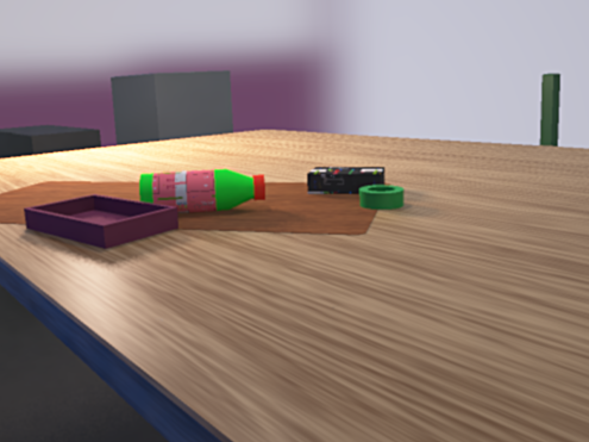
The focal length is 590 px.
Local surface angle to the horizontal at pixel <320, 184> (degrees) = 90°
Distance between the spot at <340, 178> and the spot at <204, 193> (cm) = 19 centimeters
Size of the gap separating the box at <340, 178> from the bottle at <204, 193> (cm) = 8 centimeters
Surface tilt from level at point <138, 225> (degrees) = 90°
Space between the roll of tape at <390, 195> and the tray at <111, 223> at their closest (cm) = 21 centimeters
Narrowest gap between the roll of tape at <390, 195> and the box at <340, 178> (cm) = 4 centimeters
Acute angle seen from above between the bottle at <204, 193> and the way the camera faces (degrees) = 83°
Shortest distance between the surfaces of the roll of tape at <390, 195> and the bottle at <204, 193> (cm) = 11 centimeters
